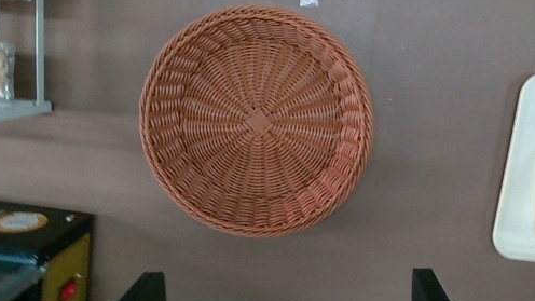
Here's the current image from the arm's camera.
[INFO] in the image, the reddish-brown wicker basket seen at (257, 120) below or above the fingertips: above
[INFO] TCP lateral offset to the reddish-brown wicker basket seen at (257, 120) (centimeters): left 6.7
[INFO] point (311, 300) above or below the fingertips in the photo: below
